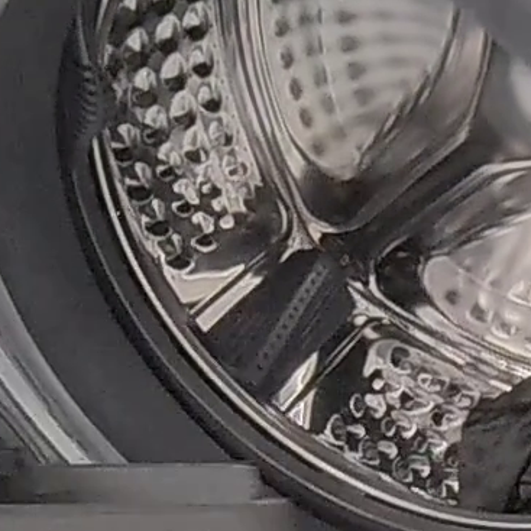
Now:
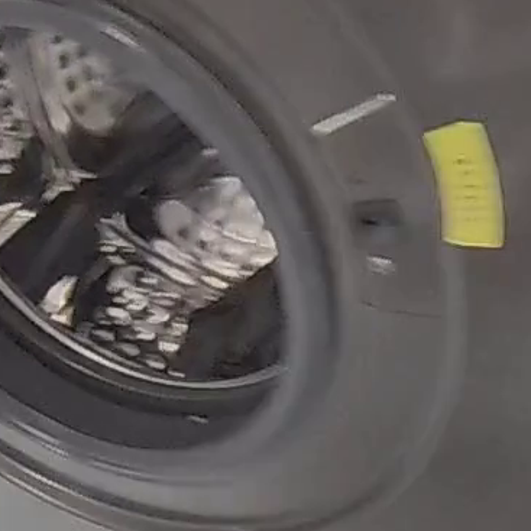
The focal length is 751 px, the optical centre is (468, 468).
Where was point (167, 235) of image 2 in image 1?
[433, 300]
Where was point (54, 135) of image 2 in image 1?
[287, 180]
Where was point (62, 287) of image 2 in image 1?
[299, 372]
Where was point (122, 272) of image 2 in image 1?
[377, 349]
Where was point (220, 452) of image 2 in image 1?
out of view
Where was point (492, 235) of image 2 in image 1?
out of view
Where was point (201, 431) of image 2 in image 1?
out of view
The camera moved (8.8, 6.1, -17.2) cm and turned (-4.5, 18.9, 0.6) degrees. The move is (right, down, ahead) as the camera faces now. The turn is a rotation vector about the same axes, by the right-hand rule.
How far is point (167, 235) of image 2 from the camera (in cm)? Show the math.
Match in image 1: (433, 300)
Lens distortion: too large to triangulate
Depth by eye ≈ 70.9 cm
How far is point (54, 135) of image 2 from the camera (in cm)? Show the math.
Match in image 1: (287, 180)
Lens distortion: too large to triangulate
Depth by eye ≈ 64.3 cm
